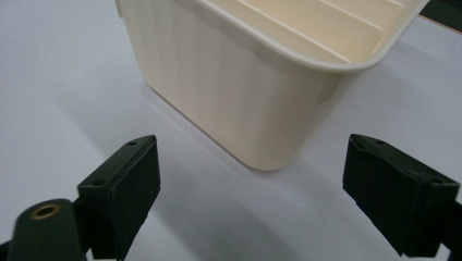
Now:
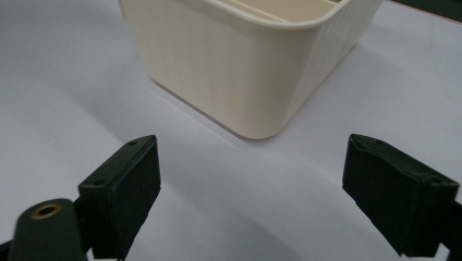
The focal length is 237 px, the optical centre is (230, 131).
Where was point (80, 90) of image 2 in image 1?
[64, 93]
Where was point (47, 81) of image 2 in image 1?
[26, 78]
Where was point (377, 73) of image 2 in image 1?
[396, 95]
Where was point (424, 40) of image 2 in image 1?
[445, 60]
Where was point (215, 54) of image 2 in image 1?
[227, 78]
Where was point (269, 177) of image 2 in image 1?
[275, 216]
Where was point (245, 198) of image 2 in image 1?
[247, 241]
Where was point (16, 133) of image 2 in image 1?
out of view
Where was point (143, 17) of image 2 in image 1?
[141, 20]
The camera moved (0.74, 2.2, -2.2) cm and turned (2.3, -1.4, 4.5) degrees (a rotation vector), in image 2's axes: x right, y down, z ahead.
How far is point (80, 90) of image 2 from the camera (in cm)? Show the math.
In image 1: (64, 93)
Lens distortion: small
Without the rotation = (64, 93) rotated by (-2.3, 1.4, -4.5) degrees = (71, 116)
Shift in y = 116 - 90 = 26 px
Pixels from centre = 116 - 131 = -15 px
Depth = (focal length * move down - pixels from centre * move ahead) / shift = (237 * 2.2 - (-15) * (-2.2)) / 26 = (521.4 - 33) / 26 = 488.4 / 26 = 18.8 cm
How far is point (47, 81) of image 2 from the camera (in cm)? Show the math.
In image 1: (26, 78)
Lens distortion: small
Without the rotation = (26, 78) rotated by (-2.3, 1.4, -4.5) degrees = (34, 104)
Shift in y = 104 - 81 = 23 px
Pixels from centre = 104 - 131 = -27 px
Depth = (focal length * move down - pixels from centre * move ahead) / shift = (237 * 2.2 - (-27) * (-2.2)) / 23 = (521.4 - 59.4) / 23 = 462 / 23 = 20.1 cm
